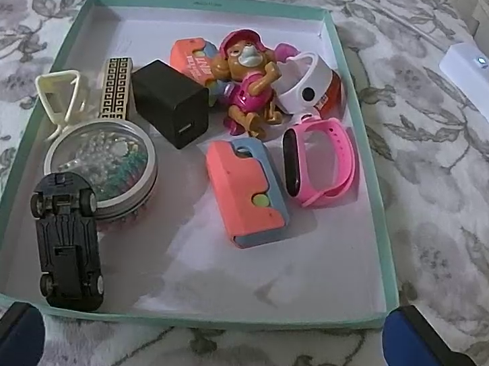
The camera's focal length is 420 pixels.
1. Is the coral case @ (245,193) wider than what fits between fingers that open to 7cm?
No
2. Where is the black toy car relative to the black cube charger in the image, left or right?
Left
3. Compared with the cream clip, is the black cube charger on the right or the left in the picture?
Right
4. Find the coral case @ (245,193) in the image. Is the black cube charger to the right or left of it?
Left
